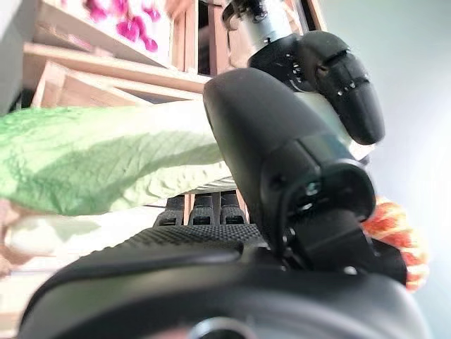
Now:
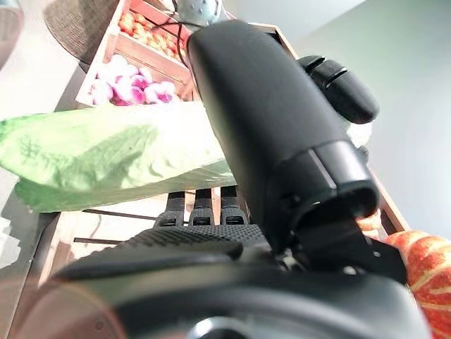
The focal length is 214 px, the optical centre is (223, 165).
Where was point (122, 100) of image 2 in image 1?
[99, 12]
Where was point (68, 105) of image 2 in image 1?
[34, 11]
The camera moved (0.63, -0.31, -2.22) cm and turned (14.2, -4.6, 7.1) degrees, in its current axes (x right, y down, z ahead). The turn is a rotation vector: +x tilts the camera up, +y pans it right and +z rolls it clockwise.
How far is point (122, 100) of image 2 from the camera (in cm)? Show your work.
Same point in image 1: (99, 12)
Lens distortion: small
Without the rotation = (99, 12) rotated by (-14.2, 4.6, -7.1) degrees = (122, 98)
Disparity in y = 98 − 100 = -2 px, too small to triangulate
Estimated depth ≈ 75.4 cm
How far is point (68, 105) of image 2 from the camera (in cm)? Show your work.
Same point in image 1: (34, 11)
Lens distortion: small
Without the rotation = (34, 11) rotated by (-14.2, 4.6, -7.1) degrees = (70, 105)
Disparity in x = 70 − 68 = 2 px, too small to triangulate
Estimated depth ≈ 108.2 cm
